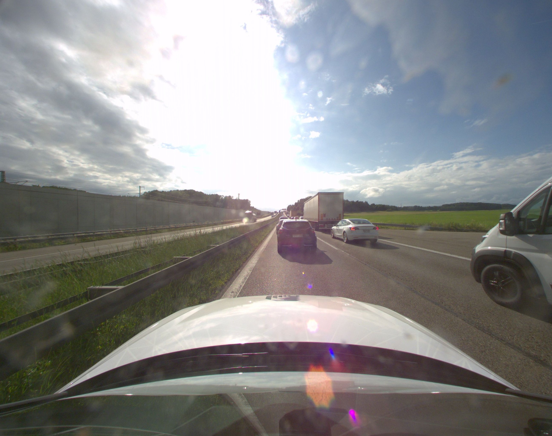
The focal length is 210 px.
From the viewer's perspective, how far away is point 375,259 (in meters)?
7.37

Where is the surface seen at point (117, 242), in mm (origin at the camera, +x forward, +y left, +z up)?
(18050, 14151, -2194)

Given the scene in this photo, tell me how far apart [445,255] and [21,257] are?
20228 mm

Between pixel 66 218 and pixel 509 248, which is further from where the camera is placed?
pixel 66 218

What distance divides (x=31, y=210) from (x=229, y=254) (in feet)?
88.6

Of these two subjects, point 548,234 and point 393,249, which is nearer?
point 548,234

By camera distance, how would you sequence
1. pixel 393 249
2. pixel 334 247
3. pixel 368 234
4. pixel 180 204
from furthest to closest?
pixel 180 204 → pixel 368 234 → pixel 334 247 → pixel 393 249

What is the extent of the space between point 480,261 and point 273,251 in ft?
22.3

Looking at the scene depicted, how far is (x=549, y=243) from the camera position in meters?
2.85

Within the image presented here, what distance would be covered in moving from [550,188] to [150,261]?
6.65 meters

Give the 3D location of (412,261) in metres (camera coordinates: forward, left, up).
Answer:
(6.92, -4.46, -1.47)

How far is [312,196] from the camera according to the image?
68.3 ft

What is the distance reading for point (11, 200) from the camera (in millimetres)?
18980

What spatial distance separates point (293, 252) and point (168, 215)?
43.8 m

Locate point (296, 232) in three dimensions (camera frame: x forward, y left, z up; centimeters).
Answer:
(874, -70, -66)

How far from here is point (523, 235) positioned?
3.18 meters

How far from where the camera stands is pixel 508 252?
3387 millimetres

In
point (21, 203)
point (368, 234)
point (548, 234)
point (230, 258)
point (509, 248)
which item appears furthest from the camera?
point (21, 203)

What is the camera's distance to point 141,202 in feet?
120

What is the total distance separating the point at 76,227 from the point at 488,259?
35.4 metres

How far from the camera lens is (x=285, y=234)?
8894 millimetres

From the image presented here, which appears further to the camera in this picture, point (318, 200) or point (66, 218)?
point (66, 218)

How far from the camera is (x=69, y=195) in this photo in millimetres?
24178
